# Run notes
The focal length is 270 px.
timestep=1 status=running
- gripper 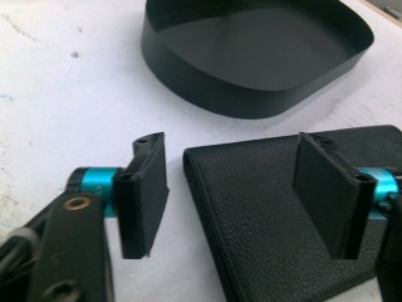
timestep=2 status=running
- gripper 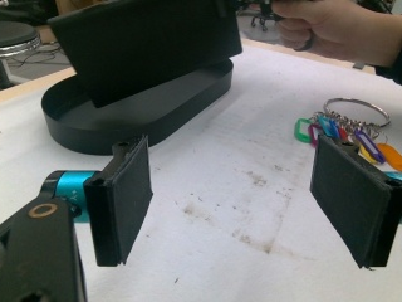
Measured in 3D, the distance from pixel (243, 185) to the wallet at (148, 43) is 17.8 centimetres.
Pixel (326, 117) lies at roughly 33.5 centimetres from the camera.
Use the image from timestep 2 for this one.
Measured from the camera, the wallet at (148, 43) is 29.0 centimetres away.
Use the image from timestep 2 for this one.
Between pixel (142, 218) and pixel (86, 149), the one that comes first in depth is pixel (142, 218).
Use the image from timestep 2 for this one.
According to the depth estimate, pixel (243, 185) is 25.4 centimetres from the camera.
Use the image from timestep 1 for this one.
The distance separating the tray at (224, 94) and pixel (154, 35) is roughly 6.4 centimetres.
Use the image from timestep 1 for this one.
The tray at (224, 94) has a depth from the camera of 19.0 centimetres.
